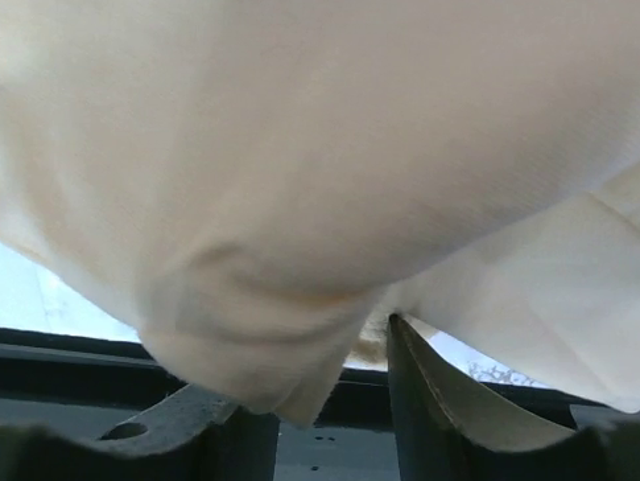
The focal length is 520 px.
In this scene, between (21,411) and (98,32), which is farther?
(21,411)

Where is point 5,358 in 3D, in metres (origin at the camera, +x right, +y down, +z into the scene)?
(-0.105, 0.040, 0.174)

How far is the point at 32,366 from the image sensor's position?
17.6 centimetres

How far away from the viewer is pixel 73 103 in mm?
105

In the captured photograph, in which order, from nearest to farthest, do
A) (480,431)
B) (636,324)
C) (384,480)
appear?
(480,431) → (636,324) → (384,480)

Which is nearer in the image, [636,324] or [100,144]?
[100,144]

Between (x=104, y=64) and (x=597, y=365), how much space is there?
6.56 inches

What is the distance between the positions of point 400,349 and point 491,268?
3.9 cm

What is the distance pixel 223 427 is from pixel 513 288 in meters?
0.10

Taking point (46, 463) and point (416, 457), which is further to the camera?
point (416, 457)

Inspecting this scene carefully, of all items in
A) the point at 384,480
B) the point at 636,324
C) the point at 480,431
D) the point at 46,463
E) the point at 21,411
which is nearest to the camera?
the point at 46,463

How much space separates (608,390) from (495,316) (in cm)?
6.8

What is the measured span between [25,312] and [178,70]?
0.285 feet

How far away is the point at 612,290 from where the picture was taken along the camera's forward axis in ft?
0.48

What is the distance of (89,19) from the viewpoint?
9.3 centimetres

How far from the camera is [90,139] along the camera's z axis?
110 mm

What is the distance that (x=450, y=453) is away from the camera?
6.4 centimetres

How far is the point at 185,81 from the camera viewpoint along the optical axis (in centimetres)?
10.3

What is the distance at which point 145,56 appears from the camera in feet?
0.32

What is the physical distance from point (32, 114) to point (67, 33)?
2.0cm

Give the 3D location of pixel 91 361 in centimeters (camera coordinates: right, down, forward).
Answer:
(-7.8, 4.1, 17.7)

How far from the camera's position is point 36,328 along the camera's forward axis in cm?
14.9

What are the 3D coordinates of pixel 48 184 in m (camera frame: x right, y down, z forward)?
(-0.060, -0.012, 0.116)
